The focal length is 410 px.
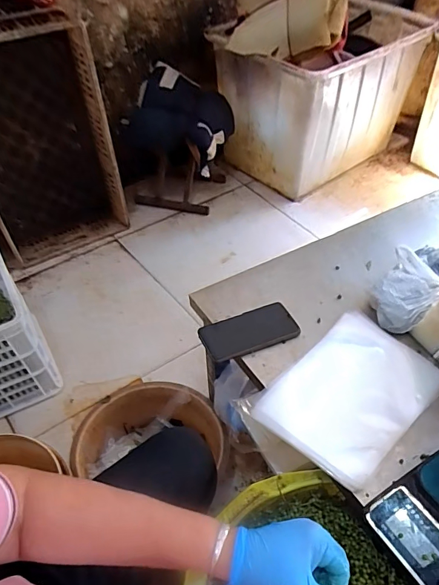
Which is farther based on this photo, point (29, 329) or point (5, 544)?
point (29, 329)

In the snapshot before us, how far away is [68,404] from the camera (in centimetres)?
106.2

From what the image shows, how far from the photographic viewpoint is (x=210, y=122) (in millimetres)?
1561

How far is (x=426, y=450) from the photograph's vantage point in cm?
50.7

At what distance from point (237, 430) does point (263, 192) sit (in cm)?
127.2

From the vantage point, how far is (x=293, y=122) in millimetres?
1622

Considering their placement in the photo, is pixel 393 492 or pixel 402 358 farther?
pixel 402 358

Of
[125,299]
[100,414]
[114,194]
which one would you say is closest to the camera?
[100,414]

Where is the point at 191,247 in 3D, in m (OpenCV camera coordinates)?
(-0.097, -0.133, 1.549)

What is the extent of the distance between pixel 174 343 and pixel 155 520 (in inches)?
34.91

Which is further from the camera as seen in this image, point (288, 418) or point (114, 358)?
point (114, 358)

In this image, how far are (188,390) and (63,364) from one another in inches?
17.24

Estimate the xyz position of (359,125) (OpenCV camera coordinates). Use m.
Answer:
(0.566, -0.629, 1.831)

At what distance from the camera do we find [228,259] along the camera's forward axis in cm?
150.4

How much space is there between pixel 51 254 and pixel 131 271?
10.80 inches

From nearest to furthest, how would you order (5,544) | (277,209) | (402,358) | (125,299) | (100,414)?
(5,544) < (402,358) < (100,414) < (125,299) < (277,209)

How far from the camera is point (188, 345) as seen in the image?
47.04 inches

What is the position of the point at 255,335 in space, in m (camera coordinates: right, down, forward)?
(0.058, 0.076, 0.657)

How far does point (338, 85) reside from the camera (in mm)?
1609

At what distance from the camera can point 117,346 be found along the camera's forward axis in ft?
4.00

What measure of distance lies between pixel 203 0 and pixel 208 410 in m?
1.51

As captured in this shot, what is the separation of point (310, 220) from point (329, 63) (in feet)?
1.62

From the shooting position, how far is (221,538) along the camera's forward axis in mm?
316
